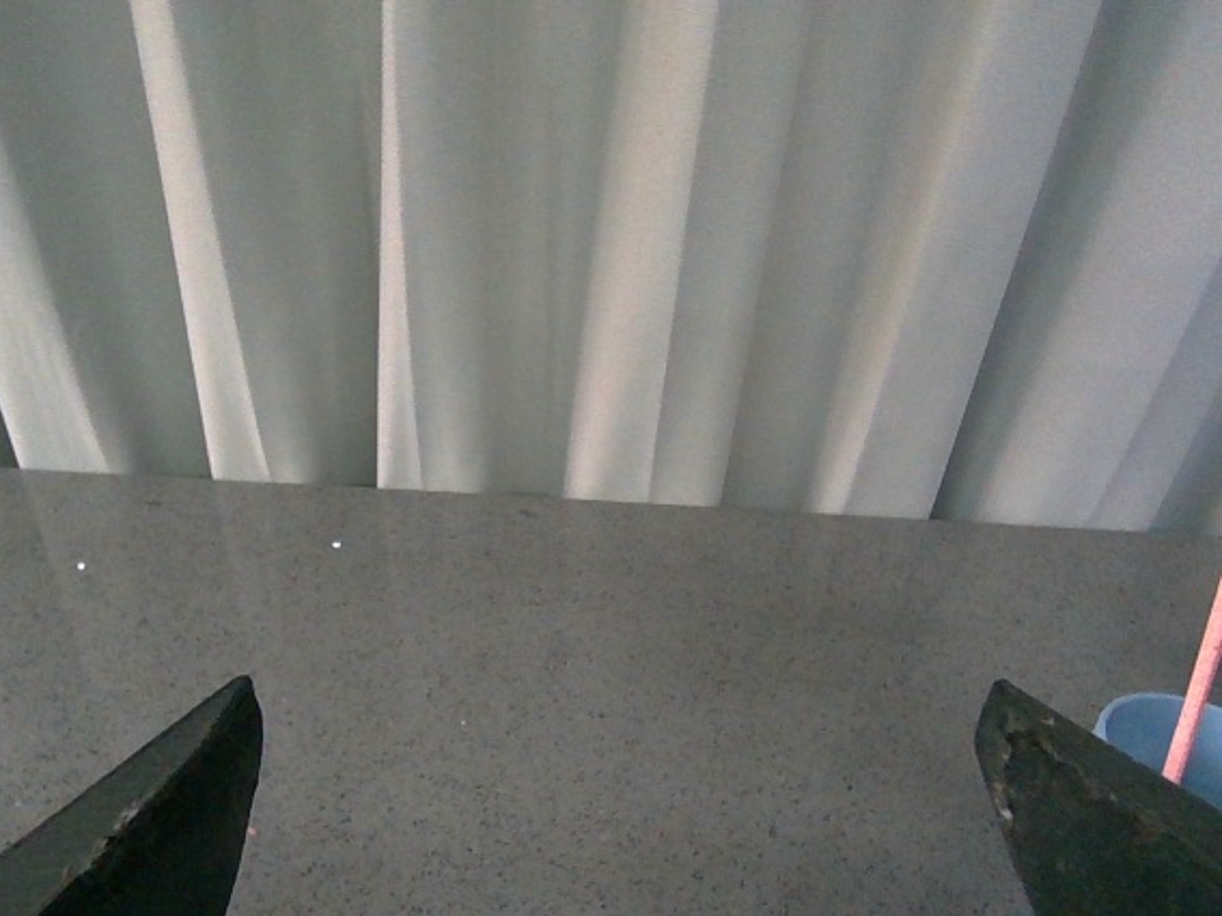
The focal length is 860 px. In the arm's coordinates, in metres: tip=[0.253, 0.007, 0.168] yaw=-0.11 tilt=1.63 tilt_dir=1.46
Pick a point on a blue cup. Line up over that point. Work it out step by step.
Blue cup: pixel (1139, 723)
Spot straight below the gripper: below the image
Offset right in the image ~ 0.249 m
Offset up in the image ~ 0.197 m
Image right, in the arm's axes = (cos(yaw), sin(yaw)) = (cos(-0.11), sin(-0.11)) = (0.994, -0.110)
Image up, in the arm's axes = (-sin(yaw), cos(yaw)) = (0.110, 0.994)
Move = offset right * image right + offset up * image up = 0.249 * (0.994, -0.110) + 0.197 * (0.110, 0.994) = (0.269, 0.168) m
Target = tip + move = (0.253, 0.007) + (0.269, 0.168) = (0.522, 0.175) m
Distance to move = sqrt(0.269**2 + 0.168**2) = 0.317 m
Already lined up (within 0.02 m)? 0.317 >= 0.02, so no
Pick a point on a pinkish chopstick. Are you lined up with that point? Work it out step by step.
Pinkish chopstick: pixel (1186, 731)
Spot straight below the gripper: below the image
Offset right in the image ~ 0.229 m
Offset up in the image ~ 0.156 m
Image right, in the arm's axes = (cos(yaw), sin(yaw)) = (cos(-0.11), sin(-0.11)) = (0.994, -0.110)
Image up, in the arm's axes = (-sin(yaw), cos(yaw)) = (0.110, 0.994)
Move = offset right * image right + offset up * image up = 0.229 * (0.994, -0.110) + 0.156 * (0.110, 0.994) = (0.245, 0.130) m
Target = tip + move = (0.253, 0.007) + (0.245, 0.130) = (0.498, 0.137) m
Distance to move = sqrt(0.245**2 + 0.130**2) = 0.277 m
Lined up (within 0.02 m)? 0.277 >= 0.02, so no
